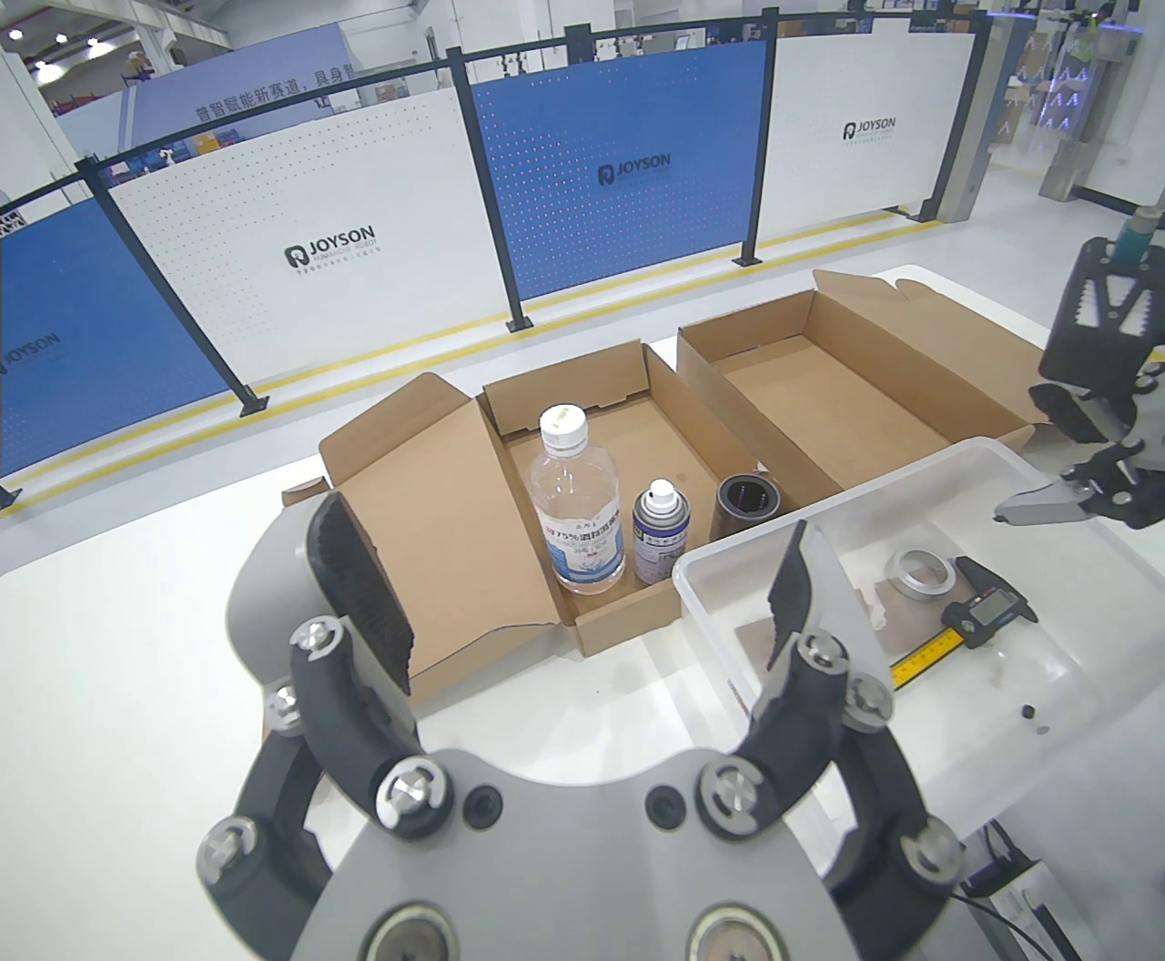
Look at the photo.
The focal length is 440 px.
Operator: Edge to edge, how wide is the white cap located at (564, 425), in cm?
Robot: Around 2.9 cm
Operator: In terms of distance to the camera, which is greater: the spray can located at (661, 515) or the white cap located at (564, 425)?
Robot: The spray can
